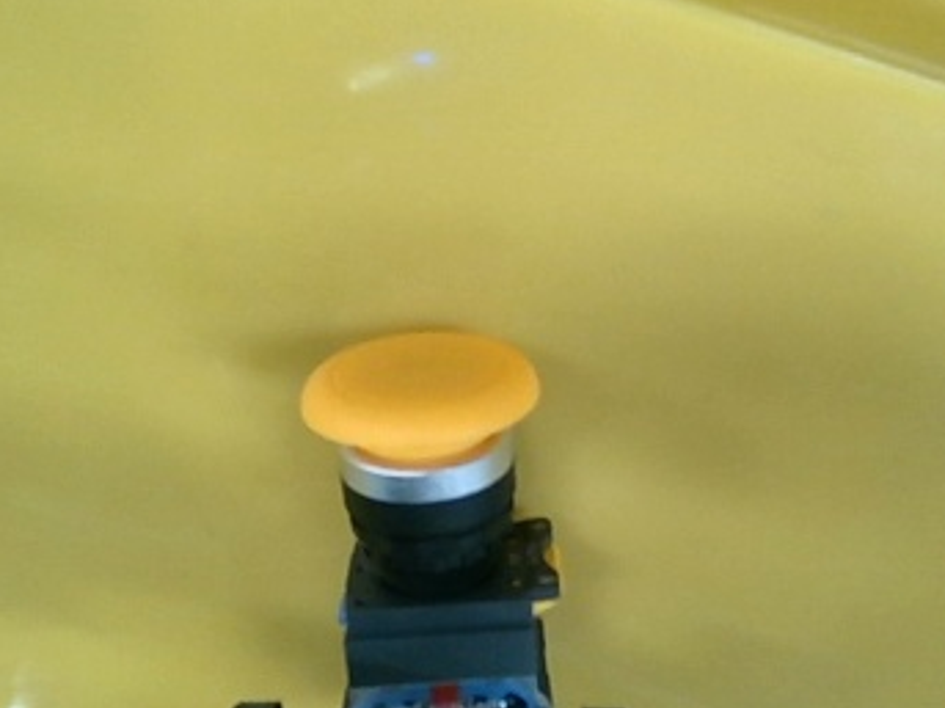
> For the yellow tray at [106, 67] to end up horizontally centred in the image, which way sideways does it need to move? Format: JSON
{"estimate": "right"}
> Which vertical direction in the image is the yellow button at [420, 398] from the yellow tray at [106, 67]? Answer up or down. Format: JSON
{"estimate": "down"}
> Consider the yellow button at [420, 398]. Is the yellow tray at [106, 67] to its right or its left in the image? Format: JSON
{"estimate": "left"}
